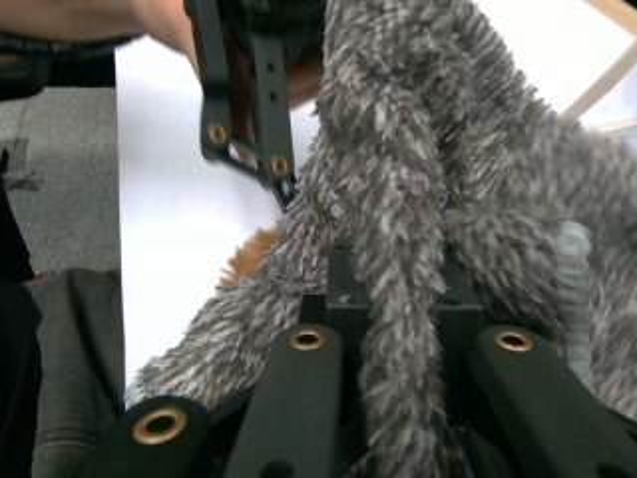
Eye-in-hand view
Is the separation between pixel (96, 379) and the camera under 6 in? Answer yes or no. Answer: No.
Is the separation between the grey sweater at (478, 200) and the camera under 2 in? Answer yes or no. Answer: No.
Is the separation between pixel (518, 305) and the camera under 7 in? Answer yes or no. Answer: Yes.
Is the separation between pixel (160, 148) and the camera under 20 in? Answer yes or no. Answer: Yes.
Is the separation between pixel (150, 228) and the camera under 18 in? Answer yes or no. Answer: Yes.
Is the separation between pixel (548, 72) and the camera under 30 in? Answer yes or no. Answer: Yes.
